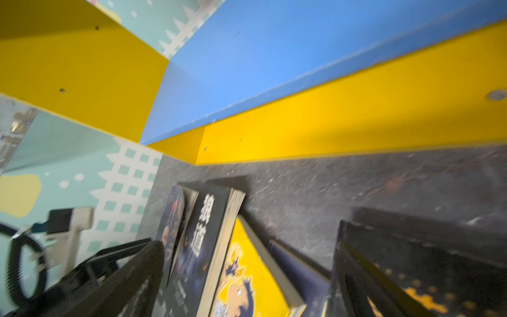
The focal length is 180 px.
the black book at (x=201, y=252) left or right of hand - Left.
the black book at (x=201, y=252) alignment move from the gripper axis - 2.9 inches to the left, 6.9 inches down.
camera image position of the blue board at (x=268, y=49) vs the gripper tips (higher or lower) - Higher.
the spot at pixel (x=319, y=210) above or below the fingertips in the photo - Above.
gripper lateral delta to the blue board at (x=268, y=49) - 0.7 inches to the right.
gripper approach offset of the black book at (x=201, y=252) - 4.9 inches.
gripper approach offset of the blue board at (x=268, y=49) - 4.4 inches.
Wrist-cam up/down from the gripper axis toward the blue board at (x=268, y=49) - Up.
